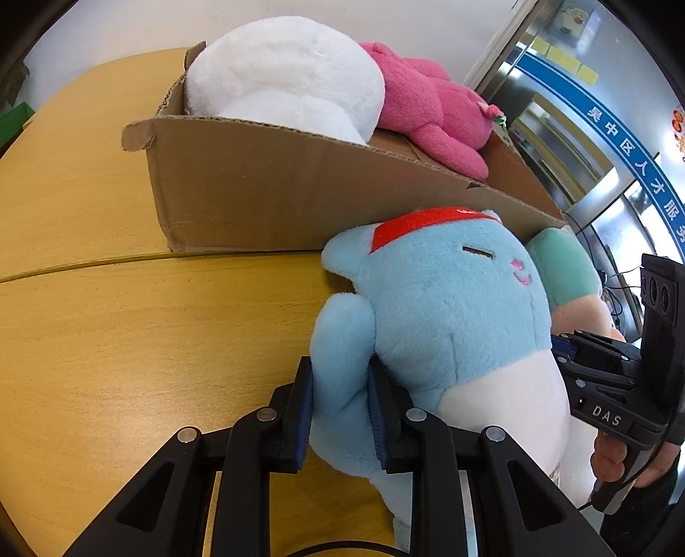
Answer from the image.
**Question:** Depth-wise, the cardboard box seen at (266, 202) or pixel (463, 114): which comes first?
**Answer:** the cardboard box seen at (266, 202)

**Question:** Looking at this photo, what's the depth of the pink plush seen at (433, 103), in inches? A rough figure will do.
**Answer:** 10 in

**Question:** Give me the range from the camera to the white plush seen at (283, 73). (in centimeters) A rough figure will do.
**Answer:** 11 cm

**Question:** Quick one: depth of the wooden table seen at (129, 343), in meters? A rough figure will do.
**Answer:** 0.11 m

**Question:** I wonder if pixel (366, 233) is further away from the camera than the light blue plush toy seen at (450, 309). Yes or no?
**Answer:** yes

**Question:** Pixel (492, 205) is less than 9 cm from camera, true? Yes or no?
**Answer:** no

